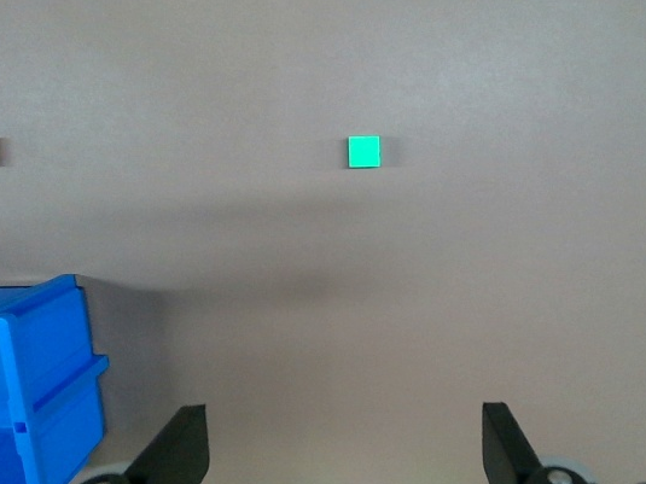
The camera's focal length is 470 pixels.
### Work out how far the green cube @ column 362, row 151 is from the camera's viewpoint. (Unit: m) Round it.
0.55 m

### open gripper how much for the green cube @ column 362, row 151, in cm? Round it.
4 cm

